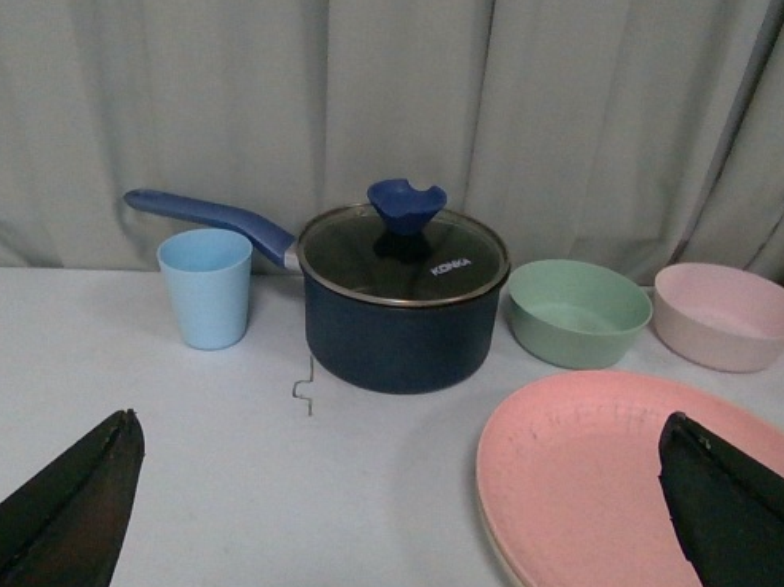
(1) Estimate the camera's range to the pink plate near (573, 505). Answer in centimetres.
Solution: 40cm
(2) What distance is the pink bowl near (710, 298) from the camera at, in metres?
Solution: 0.60m
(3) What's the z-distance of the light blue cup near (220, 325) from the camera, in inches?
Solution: 21in
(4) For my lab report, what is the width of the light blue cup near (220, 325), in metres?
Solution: 0.06m
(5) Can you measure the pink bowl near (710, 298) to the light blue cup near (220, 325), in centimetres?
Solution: 46cm
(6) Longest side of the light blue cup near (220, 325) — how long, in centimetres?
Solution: 10cm
